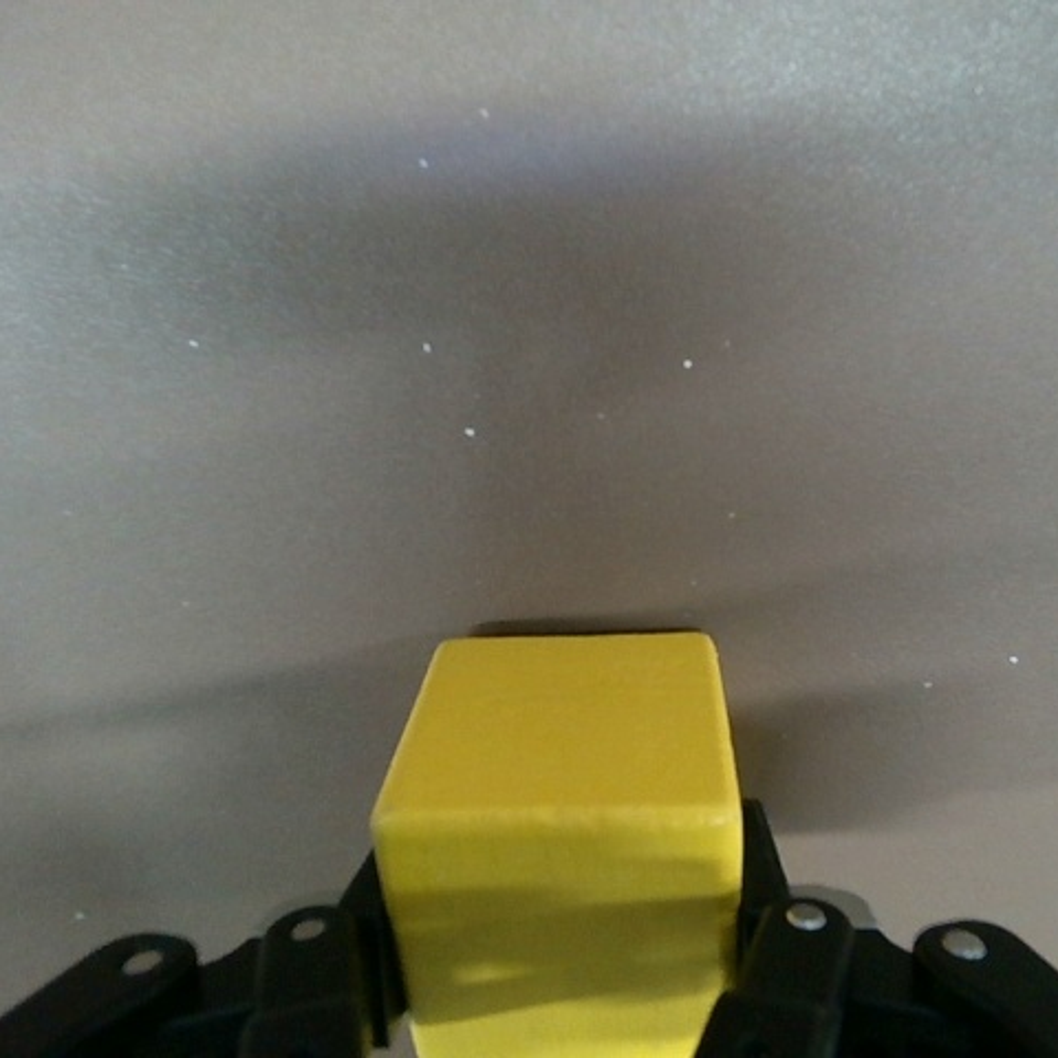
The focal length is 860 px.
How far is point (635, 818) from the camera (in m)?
0.113
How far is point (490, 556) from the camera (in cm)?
15.7
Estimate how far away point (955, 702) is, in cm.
16.3
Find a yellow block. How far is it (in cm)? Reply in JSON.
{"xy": [558, 816], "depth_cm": 11.3}
